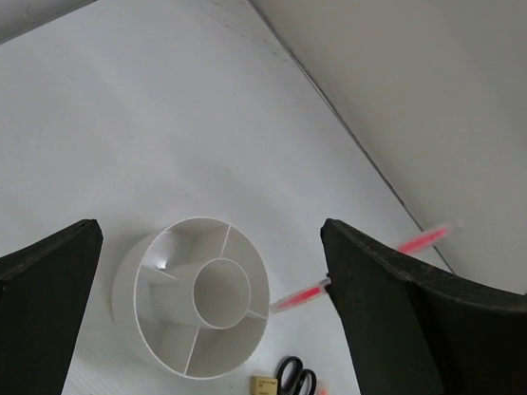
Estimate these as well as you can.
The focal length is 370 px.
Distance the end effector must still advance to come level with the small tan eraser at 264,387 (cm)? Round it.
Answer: around 1 cm
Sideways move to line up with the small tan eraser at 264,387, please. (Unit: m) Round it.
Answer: right by 0.05 m
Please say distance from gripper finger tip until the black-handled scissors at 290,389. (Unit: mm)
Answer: around 418 mm
